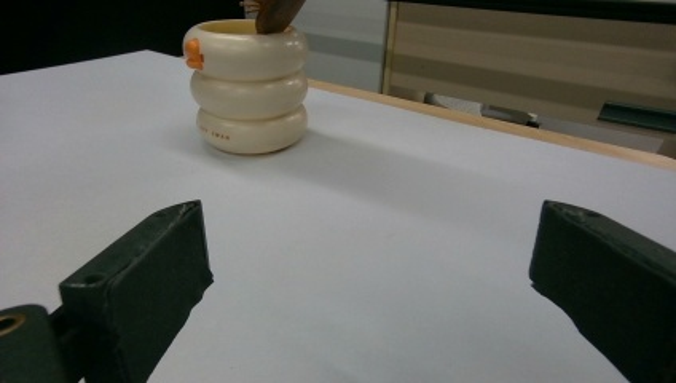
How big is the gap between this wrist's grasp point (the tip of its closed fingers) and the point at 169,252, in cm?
5.9

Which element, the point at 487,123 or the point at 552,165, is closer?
the point at 552,165

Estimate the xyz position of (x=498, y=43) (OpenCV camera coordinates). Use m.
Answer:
(0.575, -0.524, 1.227)

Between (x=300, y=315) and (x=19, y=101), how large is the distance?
45.4cm

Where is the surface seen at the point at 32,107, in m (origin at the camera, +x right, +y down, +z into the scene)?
(-0.344, -0.094, 0.388)

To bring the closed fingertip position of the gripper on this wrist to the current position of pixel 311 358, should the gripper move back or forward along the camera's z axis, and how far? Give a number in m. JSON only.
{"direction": "forward", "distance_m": 0.040}

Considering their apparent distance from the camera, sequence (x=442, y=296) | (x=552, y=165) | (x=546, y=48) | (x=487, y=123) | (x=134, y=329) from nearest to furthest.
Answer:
(x=134, y=329)
(x=442, y=296)
(x=552, y=165)
(x=487, y=123)
(x=546, y=48)

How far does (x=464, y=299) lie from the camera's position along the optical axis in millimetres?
182

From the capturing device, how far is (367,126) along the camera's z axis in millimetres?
370

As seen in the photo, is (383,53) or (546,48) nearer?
(546,48)

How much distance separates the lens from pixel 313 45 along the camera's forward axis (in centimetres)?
156.8

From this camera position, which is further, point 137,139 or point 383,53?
point 383,53

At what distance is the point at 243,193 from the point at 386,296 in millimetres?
133

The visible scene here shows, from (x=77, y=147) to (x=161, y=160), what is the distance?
8.7cm

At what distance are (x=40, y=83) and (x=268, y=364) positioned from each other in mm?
529

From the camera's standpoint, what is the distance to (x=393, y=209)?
0.247 meters

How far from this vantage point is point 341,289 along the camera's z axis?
0.185 metres

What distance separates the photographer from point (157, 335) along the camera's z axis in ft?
0.232

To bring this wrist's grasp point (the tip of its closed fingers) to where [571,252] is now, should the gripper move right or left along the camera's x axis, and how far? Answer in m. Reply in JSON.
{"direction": "right", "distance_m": 0.045}

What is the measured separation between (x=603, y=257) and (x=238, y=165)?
0.264m

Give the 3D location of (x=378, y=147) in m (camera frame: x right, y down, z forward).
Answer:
(0.040, -0.041, 0.329)

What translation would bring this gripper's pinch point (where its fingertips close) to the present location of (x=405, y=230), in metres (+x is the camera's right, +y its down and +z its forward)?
(0.036, 0.019, 0.115)

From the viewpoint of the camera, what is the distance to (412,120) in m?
0.391

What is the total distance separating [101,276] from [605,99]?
146.0 centimetres

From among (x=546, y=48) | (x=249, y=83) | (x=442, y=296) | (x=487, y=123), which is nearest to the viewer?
(x=442, y=296)

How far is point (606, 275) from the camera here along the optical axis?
0.071 metres

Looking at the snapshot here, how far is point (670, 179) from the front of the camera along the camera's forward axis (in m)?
0.293
